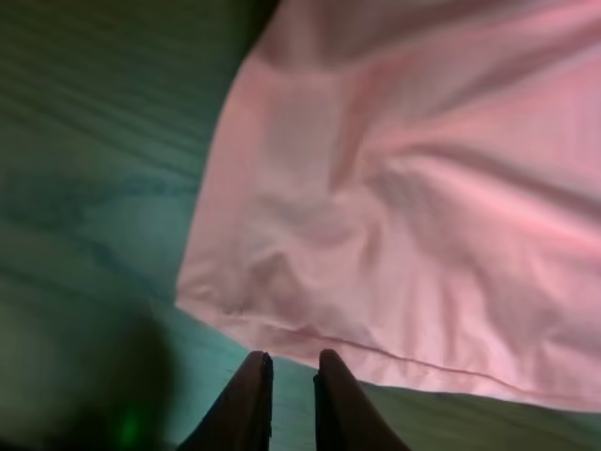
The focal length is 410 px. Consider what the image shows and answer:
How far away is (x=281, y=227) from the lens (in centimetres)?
19.0

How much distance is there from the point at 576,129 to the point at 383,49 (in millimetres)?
91

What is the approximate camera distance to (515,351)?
0.751 ft

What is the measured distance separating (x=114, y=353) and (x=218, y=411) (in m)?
0.17

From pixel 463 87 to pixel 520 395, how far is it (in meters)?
0.18

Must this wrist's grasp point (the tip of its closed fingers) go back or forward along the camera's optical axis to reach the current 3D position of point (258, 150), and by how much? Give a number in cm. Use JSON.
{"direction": "forward", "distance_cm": 8.1}

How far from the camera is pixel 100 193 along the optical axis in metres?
0.18

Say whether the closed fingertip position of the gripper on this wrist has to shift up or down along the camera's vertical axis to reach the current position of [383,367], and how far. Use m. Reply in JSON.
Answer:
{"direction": "down", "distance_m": 0.045}

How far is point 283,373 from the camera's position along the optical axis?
22.4 cm

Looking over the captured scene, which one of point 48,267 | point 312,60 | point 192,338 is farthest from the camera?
point 192,338

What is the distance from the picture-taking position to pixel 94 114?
0.17 metres

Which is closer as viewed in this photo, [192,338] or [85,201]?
[85,201]

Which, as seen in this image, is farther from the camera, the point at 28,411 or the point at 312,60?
the point at 28,411

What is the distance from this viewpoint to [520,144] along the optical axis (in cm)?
17.9

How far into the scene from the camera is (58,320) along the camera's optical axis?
201mm

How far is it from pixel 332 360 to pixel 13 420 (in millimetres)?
234

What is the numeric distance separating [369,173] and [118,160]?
0.11m

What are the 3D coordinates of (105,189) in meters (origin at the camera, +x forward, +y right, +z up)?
(0.177, -0.087, 0.016)

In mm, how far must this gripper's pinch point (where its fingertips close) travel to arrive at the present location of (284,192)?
101

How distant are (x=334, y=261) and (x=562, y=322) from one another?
0.13 m

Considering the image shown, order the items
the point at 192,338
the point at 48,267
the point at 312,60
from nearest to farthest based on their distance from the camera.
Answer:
the point at 312,60, the point at 48,267, the point at 192,338

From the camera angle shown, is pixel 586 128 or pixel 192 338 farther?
pixel 192 338

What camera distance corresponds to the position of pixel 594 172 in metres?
0.18

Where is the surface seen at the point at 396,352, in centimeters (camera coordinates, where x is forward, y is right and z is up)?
(22.3, 5.2, -6.9)

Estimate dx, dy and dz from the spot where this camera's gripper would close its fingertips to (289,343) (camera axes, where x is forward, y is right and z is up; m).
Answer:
(0.122, -0.002, -0.029)

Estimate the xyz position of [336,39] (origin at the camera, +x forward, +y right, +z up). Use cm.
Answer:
(16.2, 1.4, 7.4)

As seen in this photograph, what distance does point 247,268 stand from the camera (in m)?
0.20
